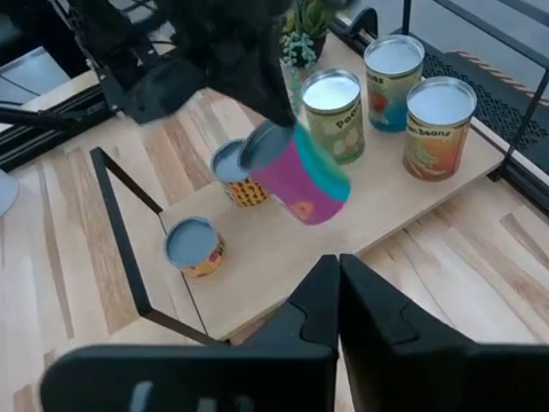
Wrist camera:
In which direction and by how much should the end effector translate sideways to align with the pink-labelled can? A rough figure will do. Roughly 22 millimetres left for the pink-labelled can.
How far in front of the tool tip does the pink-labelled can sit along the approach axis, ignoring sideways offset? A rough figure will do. 193 millimetres or so.
